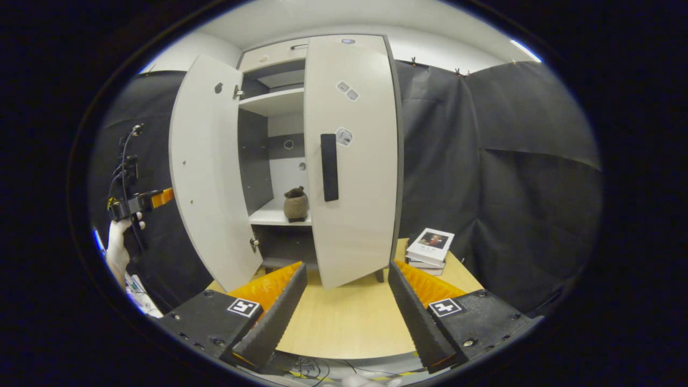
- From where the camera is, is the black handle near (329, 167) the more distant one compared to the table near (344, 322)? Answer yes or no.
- no
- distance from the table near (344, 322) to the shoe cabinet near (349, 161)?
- about 22.0 inches
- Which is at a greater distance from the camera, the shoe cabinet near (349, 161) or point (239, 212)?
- point (239, 212)
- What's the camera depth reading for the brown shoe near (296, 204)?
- about 19.8 inches
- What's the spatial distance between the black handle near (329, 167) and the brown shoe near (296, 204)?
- about 8.3 inches
